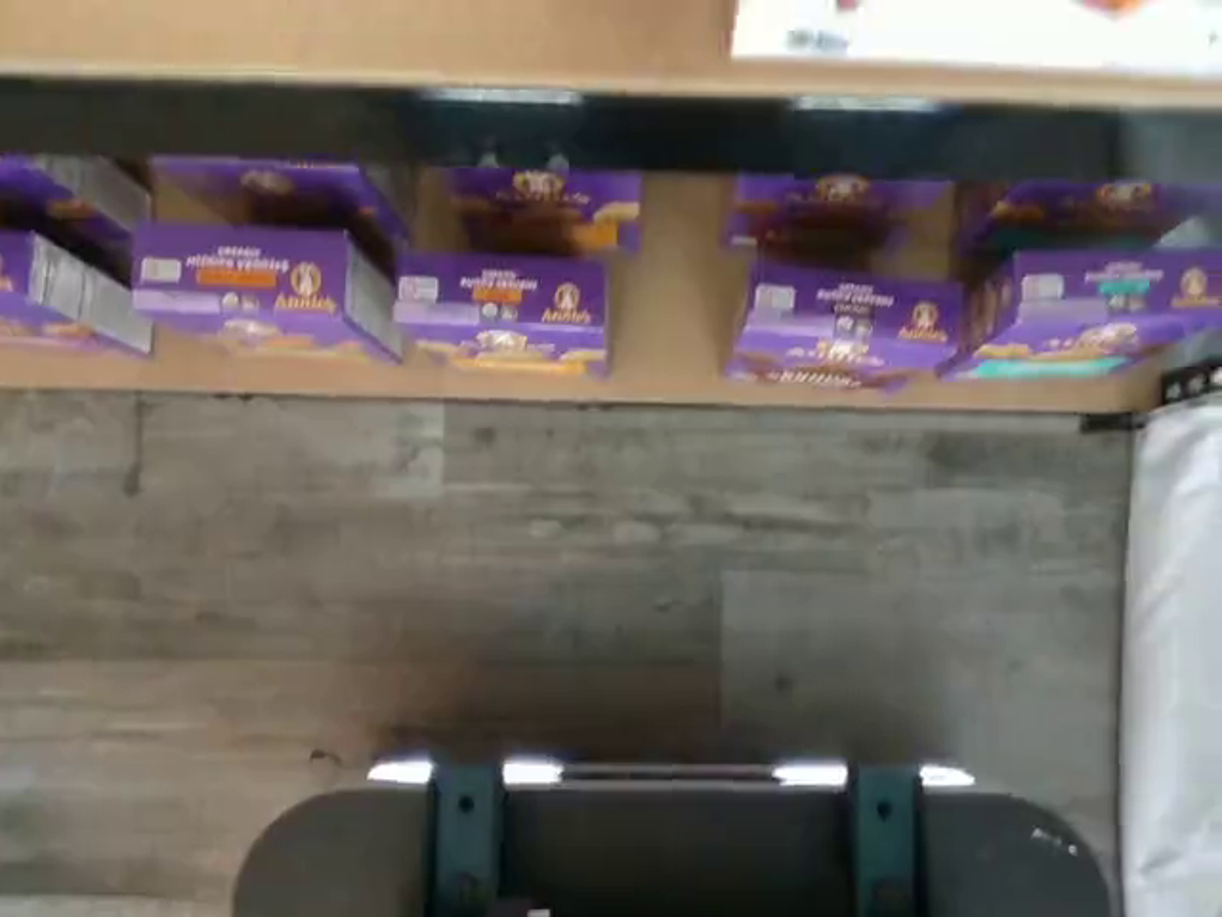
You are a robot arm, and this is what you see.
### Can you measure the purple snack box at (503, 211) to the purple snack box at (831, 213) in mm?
239 millimeters.

